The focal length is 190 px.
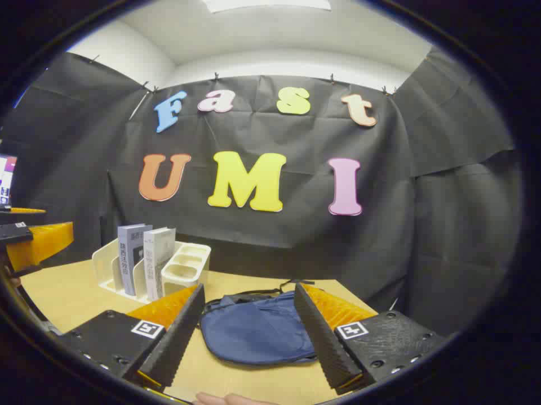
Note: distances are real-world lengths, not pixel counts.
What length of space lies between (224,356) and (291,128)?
1.062 m

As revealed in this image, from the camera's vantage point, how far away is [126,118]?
0.913 metres

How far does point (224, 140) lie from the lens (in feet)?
2.992

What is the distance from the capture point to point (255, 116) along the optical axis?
94.3 centimetres

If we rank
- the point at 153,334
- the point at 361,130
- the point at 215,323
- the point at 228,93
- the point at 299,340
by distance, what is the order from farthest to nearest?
the point at 228,93
the point at 361,130
the point at 215,323
the point at 299,340
the point at 153,334

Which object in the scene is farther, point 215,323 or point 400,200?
point 400,200

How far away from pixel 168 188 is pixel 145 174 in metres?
0.213

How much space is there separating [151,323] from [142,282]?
1.596ft

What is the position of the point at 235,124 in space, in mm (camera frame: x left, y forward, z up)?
(179, 931, 496)

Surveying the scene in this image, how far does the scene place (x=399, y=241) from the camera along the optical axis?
2.473 feet

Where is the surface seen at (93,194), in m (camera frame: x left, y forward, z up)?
(1.044, 0.723, 0.091)

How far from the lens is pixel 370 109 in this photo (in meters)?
0.883

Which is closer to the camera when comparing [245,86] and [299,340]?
[299,340]

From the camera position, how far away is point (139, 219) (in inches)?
32.50

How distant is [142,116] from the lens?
975mm

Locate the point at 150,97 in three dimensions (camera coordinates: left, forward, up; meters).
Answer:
(0.901, 1.014, 1.011)

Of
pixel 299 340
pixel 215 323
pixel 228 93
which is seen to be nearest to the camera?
pixel 299 340

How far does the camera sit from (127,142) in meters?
0.924

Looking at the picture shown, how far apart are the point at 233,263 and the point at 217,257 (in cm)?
8.4

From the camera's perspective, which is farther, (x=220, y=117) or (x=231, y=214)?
(x=220, y=117)

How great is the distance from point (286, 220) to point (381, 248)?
0.514m

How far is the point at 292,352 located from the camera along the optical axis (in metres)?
0.235

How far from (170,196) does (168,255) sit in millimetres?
492
